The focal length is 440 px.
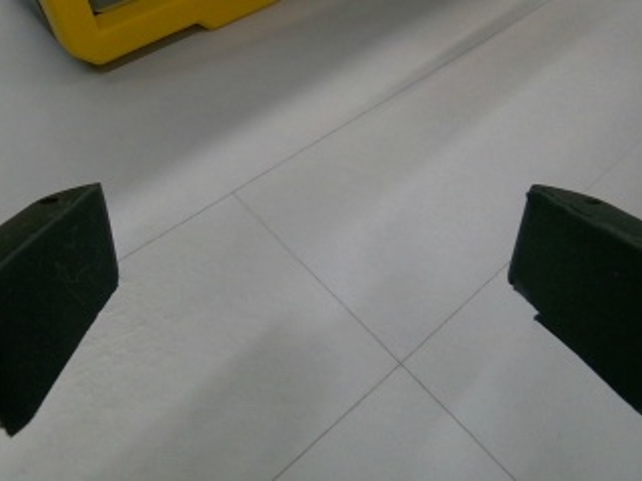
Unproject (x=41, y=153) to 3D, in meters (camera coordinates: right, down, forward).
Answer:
(-0.125, -0.039, 0.183)

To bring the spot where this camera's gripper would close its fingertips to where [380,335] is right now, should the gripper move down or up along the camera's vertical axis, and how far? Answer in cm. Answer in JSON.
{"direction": "down", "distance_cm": 3.6}

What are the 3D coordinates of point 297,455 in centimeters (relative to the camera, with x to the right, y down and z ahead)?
(-0.7, 6.1, 12.3)

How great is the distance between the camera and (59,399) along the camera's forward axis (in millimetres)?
126

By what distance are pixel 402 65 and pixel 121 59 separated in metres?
0.15

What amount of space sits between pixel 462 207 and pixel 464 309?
46 millimetres

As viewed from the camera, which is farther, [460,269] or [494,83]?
[494,83]

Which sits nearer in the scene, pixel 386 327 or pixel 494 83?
pixel 386 327

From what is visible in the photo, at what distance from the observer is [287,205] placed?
0.17 m

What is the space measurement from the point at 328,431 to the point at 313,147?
118mm

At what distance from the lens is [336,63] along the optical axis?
23.0 cm

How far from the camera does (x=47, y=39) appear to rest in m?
0.23

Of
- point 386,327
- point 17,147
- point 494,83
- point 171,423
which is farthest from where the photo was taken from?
point 494,83

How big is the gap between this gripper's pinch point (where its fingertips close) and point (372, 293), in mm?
57

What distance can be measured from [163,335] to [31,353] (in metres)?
0.08

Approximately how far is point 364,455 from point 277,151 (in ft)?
0.41

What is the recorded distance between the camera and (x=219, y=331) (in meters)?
0.14

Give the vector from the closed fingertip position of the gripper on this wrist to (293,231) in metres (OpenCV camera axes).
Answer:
(-0.006, 0.001, 0.060)

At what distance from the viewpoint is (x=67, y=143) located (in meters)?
0.19

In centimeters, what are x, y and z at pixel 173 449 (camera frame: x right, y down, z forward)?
(-4.2, 6.0, 12.1)

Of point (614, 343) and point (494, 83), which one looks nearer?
point (614, 343)

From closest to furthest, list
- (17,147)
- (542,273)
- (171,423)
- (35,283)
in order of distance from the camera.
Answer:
1. (35,283)
2. (542,273)
3. (171,423)
4. (17,147)

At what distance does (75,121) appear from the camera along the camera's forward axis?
19.5 centimetres

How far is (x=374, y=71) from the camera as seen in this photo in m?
0.23

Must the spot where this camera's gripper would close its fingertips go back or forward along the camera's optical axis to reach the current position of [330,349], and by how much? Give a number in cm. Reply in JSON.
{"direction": "forward", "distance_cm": 3.4}

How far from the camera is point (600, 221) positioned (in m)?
0.07

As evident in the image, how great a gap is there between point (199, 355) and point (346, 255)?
63mm
